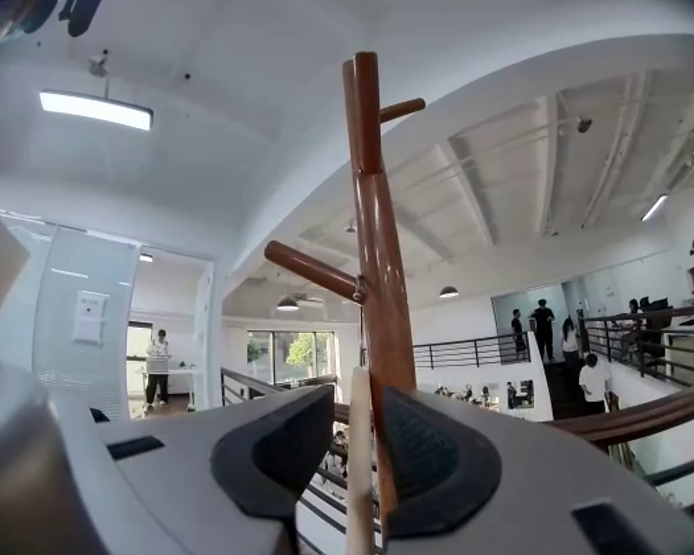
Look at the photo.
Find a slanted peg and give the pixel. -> (307, 267)
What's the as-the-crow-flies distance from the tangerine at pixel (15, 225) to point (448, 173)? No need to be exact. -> No tangerine in this image.
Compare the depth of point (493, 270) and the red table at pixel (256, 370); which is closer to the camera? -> Not in this picture.
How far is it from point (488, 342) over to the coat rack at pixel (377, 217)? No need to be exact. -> ~6.2 metres.
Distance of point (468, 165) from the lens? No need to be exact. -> ~2.7 metres.
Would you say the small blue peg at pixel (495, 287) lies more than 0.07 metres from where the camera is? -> Not in the image.
